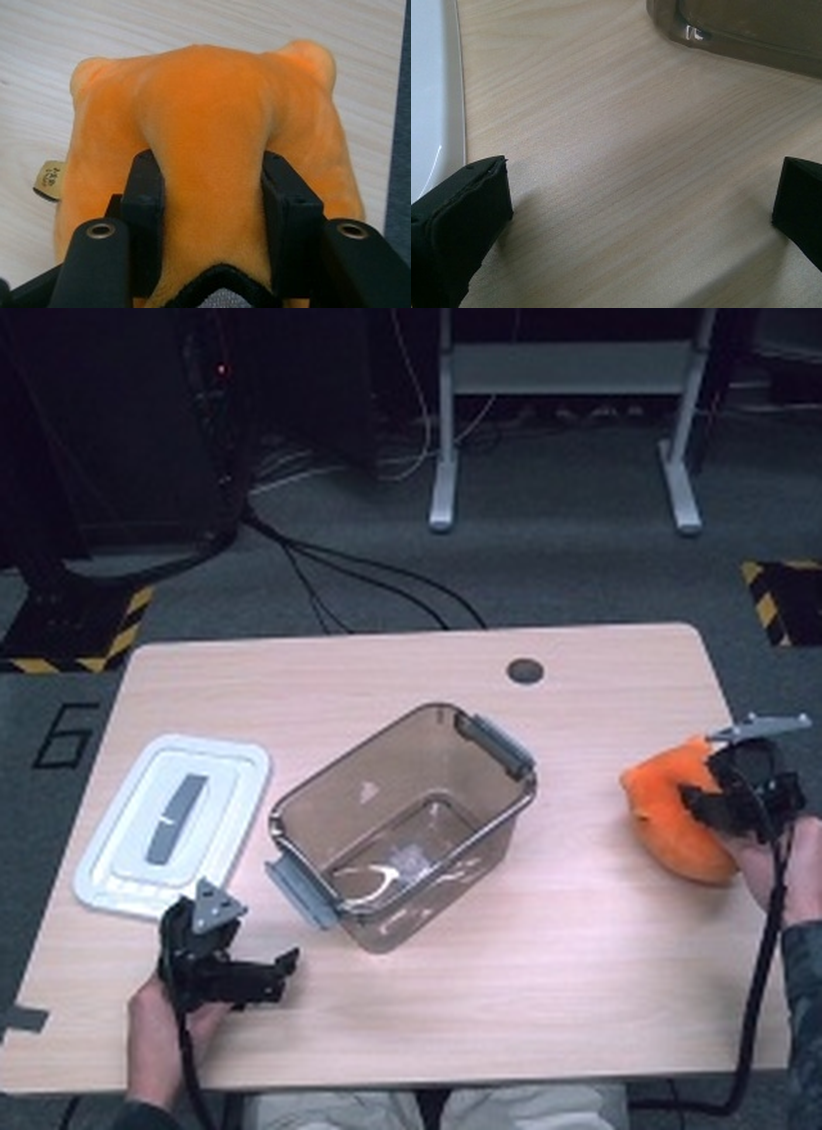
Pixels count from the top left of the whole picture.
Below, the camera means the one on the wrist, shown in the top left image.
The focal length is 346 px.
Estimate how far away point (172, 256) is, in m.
0.081
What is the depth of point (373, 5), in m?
0.279
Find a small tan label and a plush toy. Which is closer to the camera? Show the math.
Small tan label: at (50, 179), depth ≈ 19.5 cm
Plush toy: at (213, 121), depth ≈ 9.0 cm
Compare the depths: 9.0 < 19.5
Closer: plush toy
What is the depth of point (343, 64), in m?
0.251
